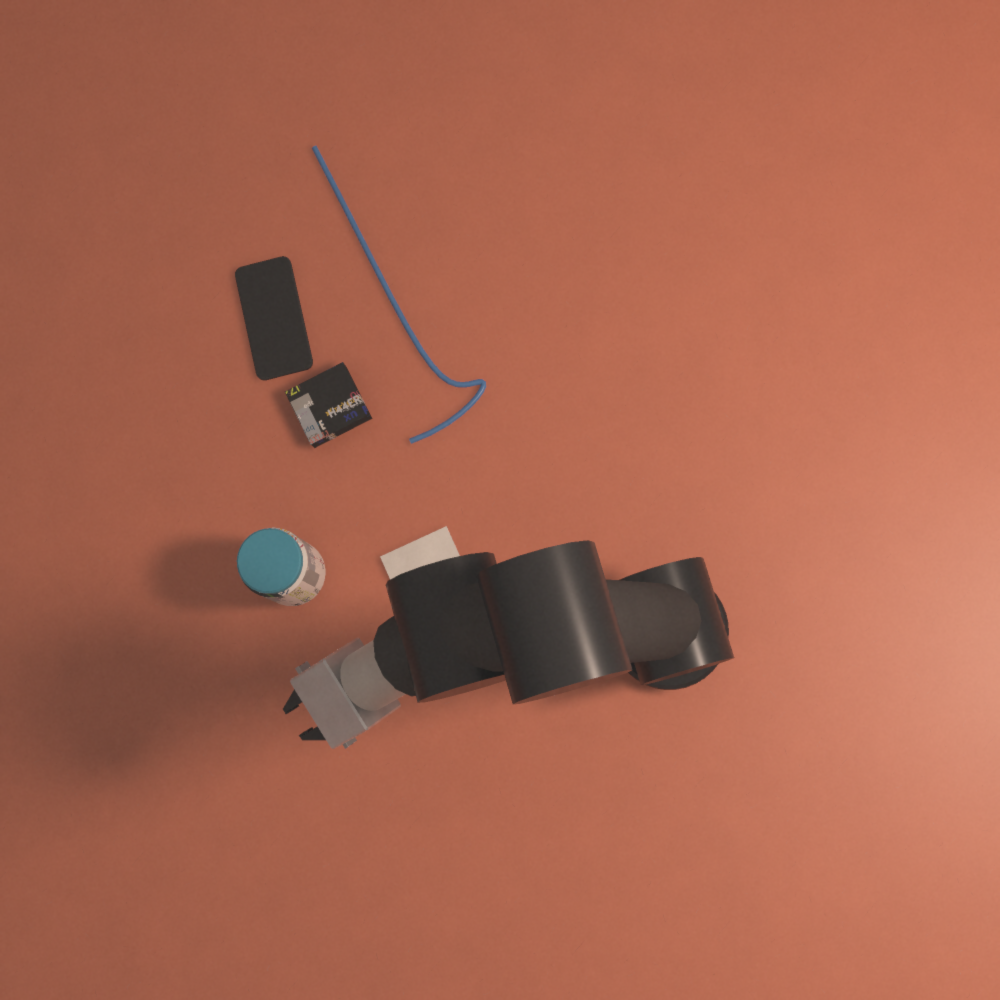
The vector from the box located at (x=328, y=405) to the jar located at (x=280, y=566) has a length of 0.7 ft.
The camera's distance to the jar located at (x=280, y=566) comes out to 5.6 ft.
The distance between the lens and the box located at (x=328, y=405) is 6.0 ft.
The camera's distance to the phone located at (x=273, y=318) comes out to 6.2 ft.
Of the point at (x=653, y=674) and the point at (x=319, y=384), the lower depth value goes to the point at (x=653, y=674).
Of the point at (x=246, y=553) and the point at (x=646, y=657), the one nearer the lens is the point at (x=646, y=657).
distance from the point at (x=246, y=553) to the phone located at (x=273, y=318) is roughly 1.0 ft
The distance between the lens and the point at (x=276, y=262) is 6.2 ft.
